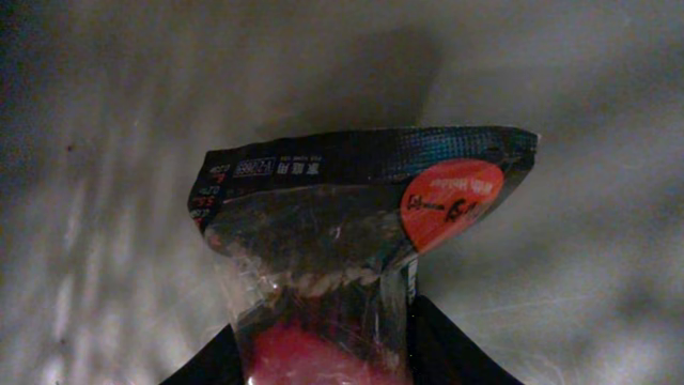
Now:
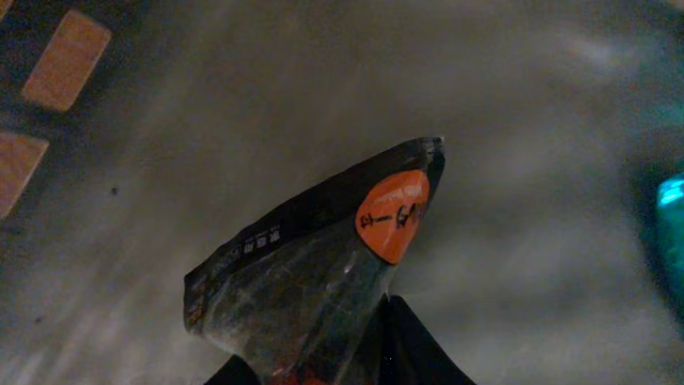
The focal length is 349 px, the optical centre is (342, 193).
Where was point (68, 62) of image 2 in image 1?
out of view
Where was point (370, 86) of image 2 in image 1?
out of view
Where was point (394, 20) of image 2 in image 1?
out of view
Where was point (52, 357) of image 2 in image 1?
[92, 184]
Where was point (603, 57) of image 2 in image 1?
out of view
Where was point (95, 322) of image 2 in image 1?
[119, 137]
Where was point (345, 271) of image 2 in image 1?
moved
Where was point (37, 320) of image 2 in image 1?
[66, 148]
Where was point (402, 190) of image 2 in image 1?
moved
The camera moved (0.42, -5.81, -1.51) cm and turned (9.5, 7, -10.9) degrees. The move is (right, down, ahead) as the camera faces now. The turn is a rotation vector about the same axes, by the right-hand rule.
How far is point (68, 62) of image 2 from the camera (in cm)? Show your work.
Match in image 1: out of view, so can't triangulate
Estimated depth: about 9.2 cm
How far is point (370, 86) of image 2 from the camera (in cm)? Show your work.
Match in image 1: out of view, so can't triangulate
Estimated depth: about 10.6 cm
